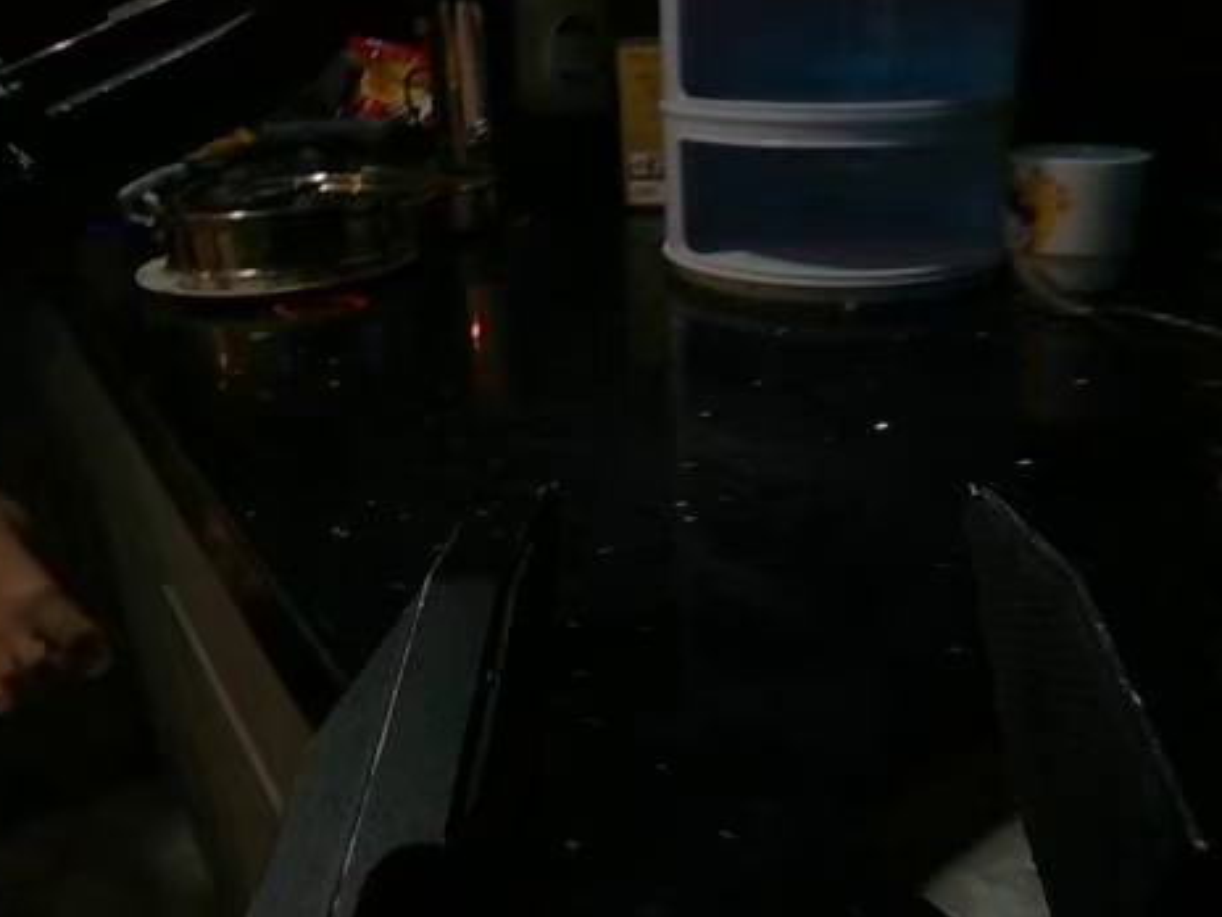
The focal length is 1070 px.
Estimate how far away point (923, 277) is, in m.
0.65
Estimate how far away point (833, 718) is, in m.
0.27
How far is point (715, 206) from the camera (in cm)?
71.7
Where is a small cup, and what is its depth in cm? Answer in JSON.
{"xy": [1078, 191], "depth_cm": 63.5}
